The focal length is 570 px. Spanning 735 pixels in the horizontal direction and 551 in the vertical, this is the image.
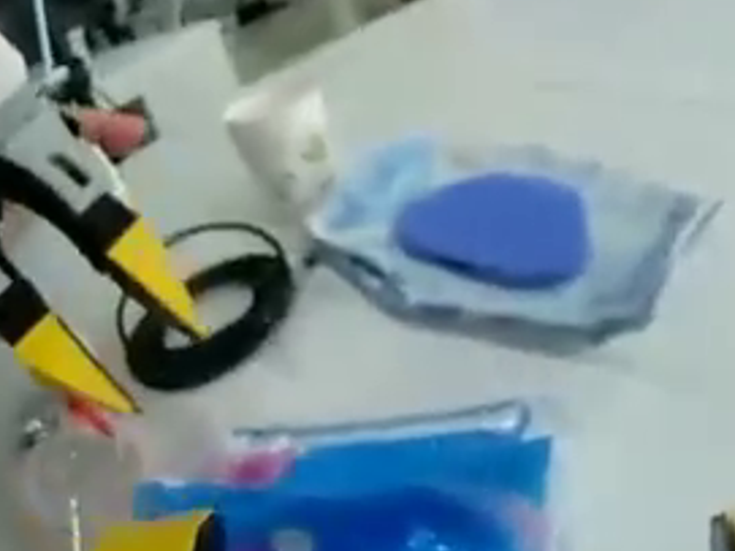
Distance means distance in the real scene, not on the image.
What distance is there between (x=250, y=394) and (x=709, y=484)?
19.9 centimetres

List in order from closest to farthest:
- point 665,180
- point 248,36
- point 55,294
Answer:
point 665,180, point 55,294, point 248,36

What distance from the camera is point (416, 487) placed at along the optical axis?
0.506 feet

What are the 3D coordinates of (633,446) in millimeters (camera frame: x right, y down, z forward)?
(89, 59, 175)

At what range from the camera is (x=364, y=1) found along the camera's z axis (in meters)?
3.807

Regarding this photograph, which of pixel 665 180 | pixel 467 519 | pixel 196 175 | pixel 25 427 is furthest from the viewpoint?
pixel 196 175

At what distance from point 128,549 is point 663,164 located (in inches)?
12.83

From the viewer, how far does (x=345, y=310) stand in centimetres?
29.2

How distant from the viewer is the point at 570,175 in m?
0.299

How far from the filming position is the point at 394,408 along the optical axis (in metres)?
0.228

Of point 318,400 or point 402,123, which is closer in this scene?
point 318,400

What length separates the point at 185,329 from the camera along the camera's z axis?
0.202 metres

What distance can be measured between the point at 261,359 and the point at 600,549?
0.185 m

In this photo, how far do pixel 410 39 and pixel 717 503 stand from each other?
2.287 feet

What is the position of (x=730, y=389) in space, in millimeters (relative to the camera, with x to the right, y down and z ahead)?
(129, 42, 175)

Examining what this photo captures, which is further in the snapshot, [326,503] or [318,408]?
[318,408]

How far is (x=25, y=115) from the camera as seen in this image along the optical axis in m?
0.213

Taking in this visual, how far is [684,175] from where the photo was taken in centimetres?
28.7

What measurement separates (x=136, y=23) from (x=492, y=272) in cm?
485.9

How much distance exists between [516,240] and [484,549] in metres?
0.162

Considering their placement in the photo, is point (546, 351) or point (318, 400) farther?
point (318, 400)

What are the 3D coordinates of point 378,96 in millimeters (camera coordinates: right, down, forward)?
(8, -179, 559)

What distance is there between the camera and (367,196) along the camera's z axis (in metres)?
0.346
